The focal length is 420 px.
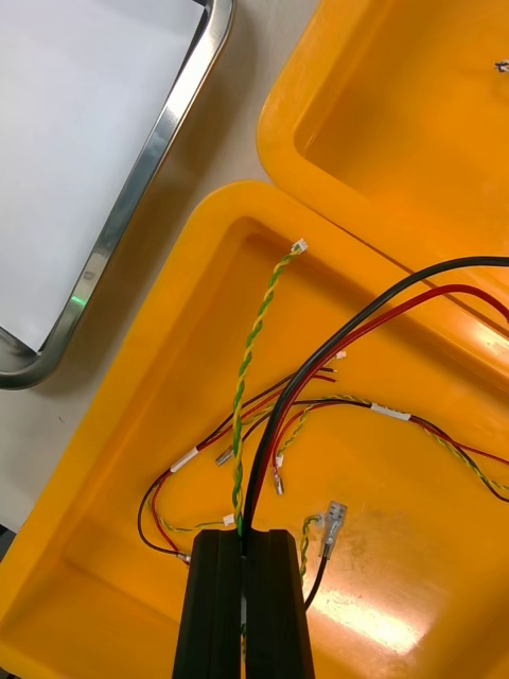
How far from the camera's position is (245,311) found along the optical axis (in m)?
0.250

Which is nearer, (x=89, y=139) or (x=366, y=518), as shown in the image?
(x=89, y=139)

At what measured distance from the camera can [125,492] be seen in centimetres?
28.4

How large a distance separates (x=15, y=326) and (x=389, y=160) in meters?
0.242

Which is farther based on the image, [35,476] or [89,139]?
[35,476]

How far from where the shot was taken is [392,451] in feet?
0.856

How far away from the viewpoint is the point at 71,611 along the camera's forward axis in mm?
274

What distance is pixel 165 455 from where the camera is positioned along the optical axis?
275 mm

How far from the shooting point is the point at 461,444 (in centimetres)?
25.6

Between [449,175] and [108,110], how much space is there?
18.9 centimetres

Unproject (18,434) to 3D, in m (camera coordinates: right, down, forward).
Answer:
(-0.156, 0.065, 0.285)

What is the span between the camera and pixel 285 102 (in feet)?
0.538

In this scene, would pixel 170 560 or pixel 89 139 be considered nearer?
pixel 89 139

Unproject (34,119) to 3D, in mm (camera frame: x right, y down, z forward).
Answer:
(-119, -124, 233)

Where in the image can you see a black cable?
[309,363]

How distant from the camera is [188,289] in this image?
0.183m

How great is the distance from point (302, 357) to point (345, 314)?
35 millimetres

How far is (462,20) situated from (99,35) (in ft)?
0.616
